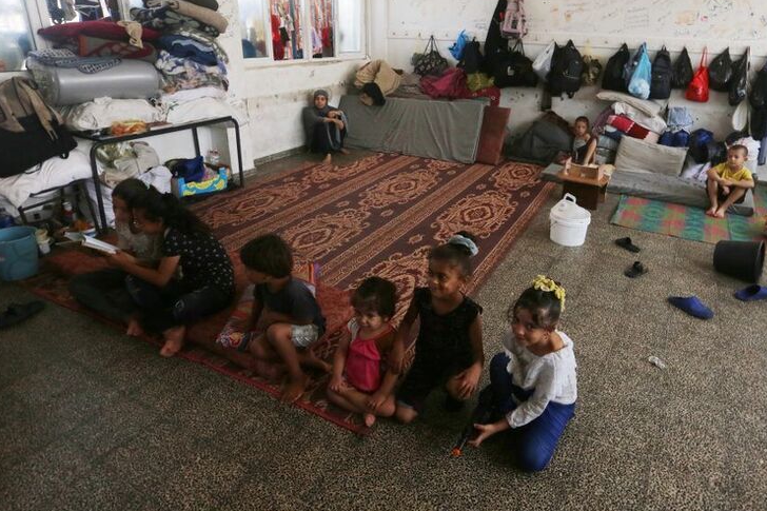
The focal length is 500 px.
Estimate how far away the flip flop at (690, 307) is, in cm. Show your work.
Edge pixels: (669, 296), (711, 318)
Real span ≈ 26.1 cm
Apparent span = √((711 - 669)² + (318 - 296)²) = 47 px
Distance from the camera = focal length × real span / apparent span = 500 × 26.1 / 47 = 277.7 cm
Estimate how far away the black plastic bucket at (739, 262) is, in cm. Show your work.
Edge pixels: (712, 262), (764, 262)
Real span ≈ 32.6 cm
Apparent span = 764 - 712 = 52 px
Distance from the camera = focal length × real span / apparent span = 500 × 32.6 / 52 = 313.5 cm
